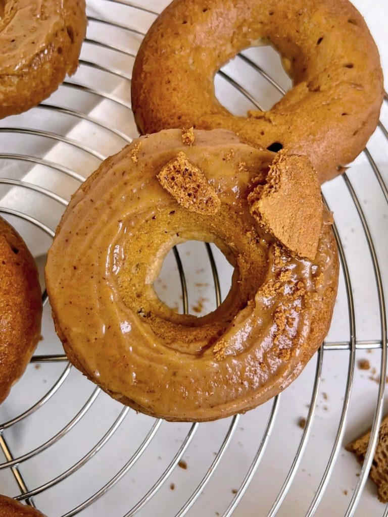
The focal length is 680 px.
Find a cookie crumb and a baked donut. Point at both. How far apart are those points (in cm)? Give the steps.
Cookie crumb: pixel (189, 186), depth ~ 17.5 cm
Baked donut: pixel (136, 252), depth ~ 19.0 cm
Gap across the image ~ 2.2 cm
Depth gap = 19.0 - 17.5 = 1.5 cm
Distance = sqrt(gap across the image**2 + depth gap**2) = sqrt(2.2**2 + 1.5**2) = 2.7 cm
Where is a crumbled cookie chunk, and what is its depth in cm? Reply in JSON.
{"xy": [290, 204], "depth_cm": 17.2}
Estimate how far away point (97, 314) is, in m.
0.177
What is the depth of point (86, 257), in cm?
17.8
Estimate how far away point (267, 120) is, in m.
0.201
